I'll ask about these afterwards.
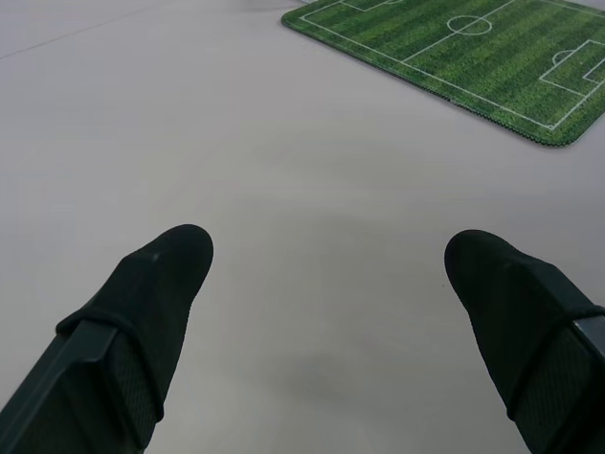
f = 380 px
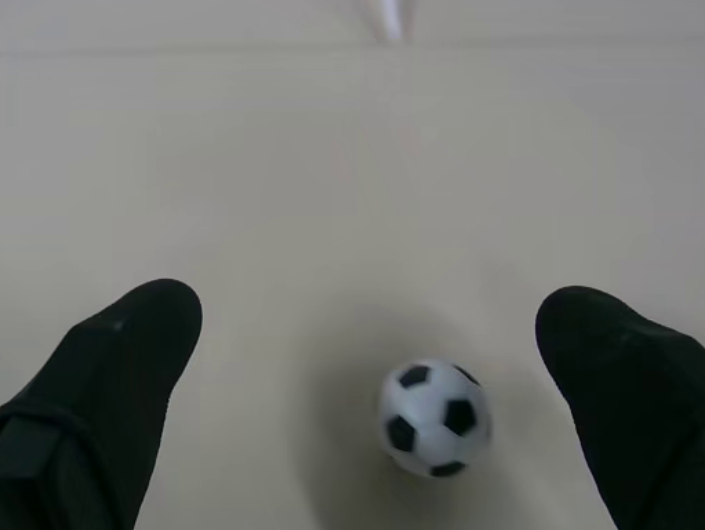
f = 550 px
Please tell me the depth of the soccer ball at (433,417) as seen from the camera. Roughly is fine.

113 mm

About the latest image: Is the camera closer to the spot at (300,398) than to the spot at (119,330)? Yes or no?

no

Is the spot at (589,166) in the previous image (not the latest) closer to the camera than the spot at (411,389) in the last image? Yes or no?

no

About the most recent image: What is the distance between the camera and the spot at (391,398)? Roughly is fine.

121 mm

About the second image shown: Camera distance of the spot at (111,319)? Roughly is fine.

77 mm

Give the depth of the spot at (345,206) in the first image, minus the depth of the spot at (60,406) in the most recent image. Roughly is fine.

130 mm

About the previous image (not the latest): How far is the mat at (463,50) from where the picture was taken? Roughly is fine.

274 mm

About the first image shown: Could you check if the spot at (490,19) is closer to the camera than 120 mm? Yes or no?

no

